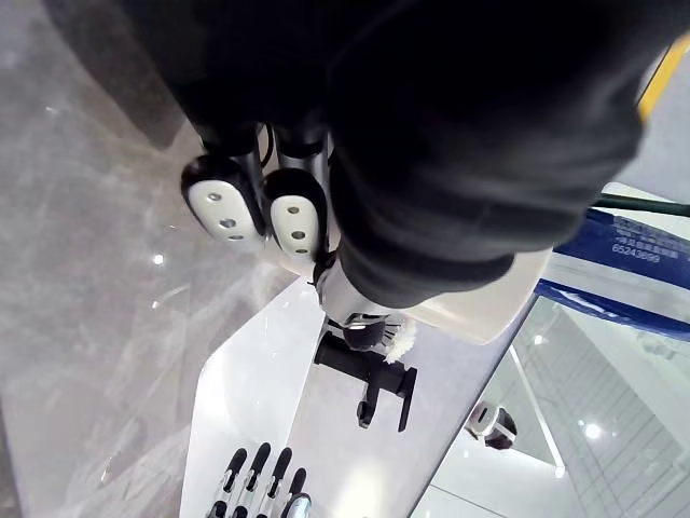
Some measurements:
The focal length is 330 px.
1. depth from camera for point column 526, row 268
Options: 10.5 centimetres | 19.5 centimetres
10.5 centimetres
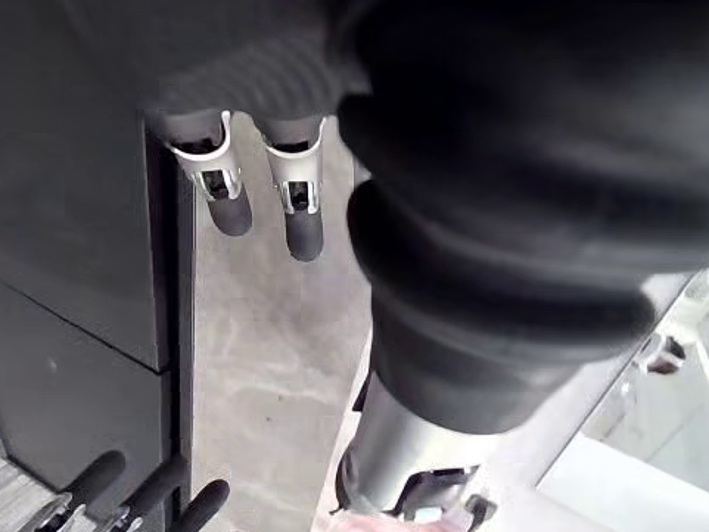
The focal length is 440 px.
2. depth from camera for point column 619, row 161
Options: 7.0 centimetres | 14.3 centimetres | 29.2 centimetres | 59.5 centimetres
7.0 centimetres
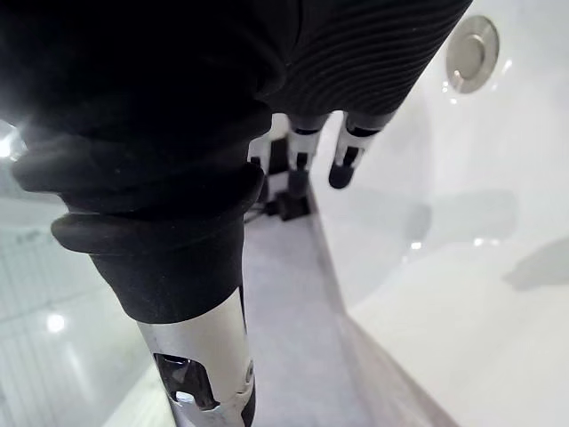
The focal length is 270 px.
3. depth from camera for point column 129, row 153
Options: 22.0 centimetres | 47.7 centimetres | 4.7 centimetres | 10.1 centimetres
4.7 centimetres
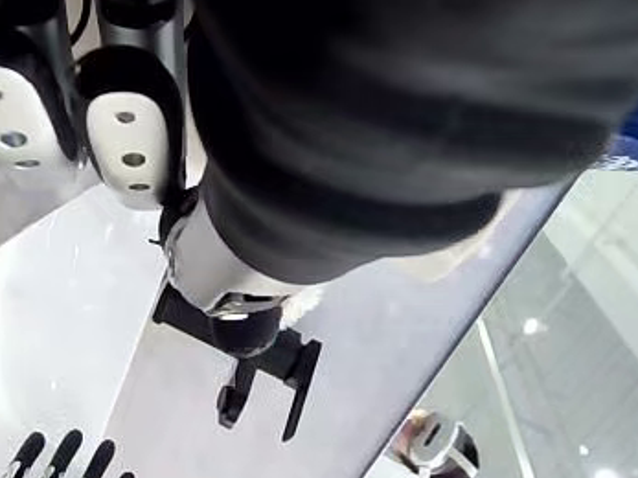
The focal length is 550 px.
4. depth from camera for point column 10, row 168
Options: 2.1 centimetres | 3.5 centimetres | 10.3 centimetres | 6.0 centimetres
10.3 centimetres
